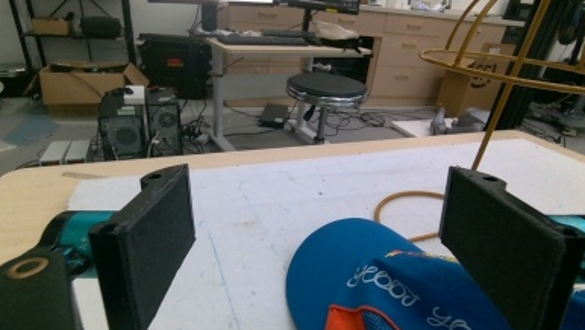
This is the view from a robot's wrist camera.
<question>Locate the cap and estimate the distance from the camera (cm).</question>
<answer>[388, 297], 20.3 centimeters</answer>
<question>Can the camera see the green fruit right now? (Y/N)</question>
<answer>N</answer>
